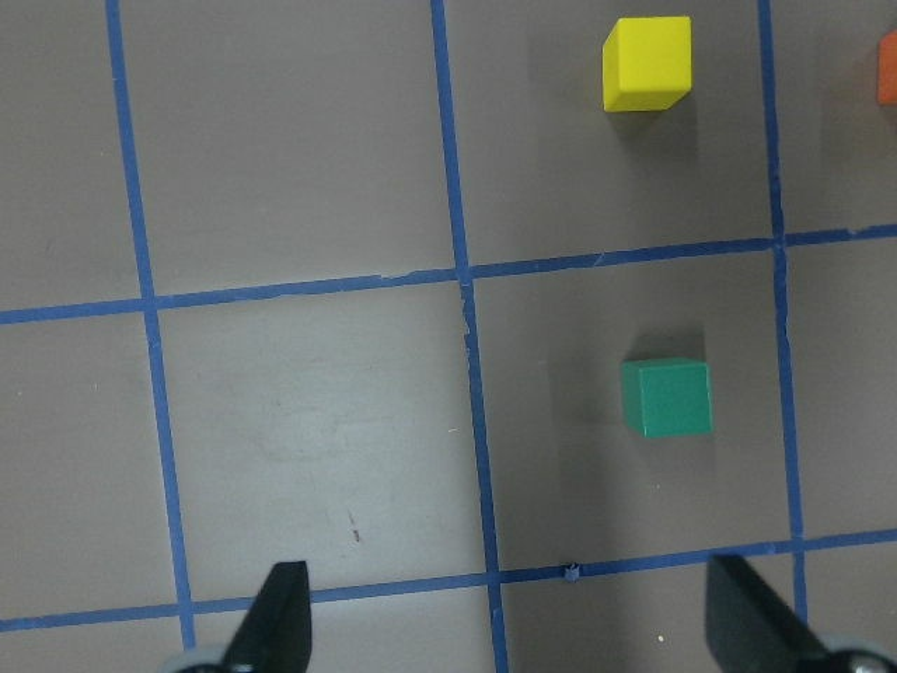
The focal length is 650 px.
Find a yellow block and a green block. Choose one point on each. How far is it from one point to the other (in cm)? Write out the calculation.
Yellow block: at (646, 55), depth ≈ 43.4 cm
Green block: at (665, 391), depth ≈ 44.8 cm
Difference in the image plane ≈ 22.7 cm
Depth difference = 44.8 - 43.4 = 1.4 cm
Distance = √(difference in the image plane² + depth difference²) = √(22.7² + 1.4²) = 22.7 cm
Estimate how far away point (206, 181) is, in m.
0.48
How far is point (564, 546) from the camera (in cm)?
50.4
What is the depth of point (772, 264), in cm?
49.4
